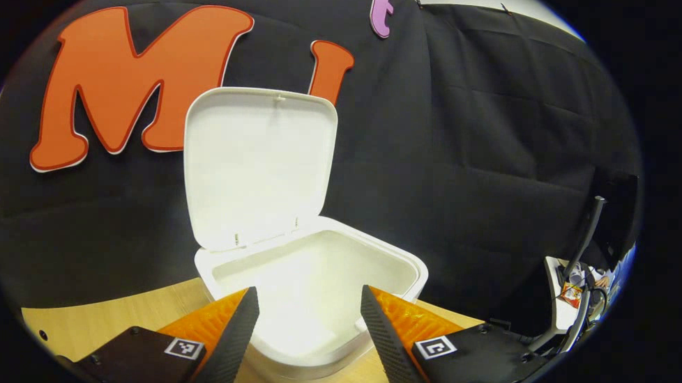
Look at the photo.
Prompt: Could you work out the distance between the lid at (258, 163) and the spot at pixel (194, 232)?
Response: 0.113 m

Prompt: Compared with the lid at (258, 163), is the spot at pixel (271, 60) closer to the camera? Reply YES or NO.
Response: NO

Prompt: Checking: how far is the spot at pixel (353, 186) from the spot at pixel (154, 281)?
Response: 0.664 m

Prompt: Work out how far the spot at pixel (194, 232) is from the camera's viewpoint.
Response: 0.196 m

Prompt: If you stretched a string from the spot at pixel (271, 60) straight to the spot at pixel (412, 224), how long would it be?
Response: 0.796 m

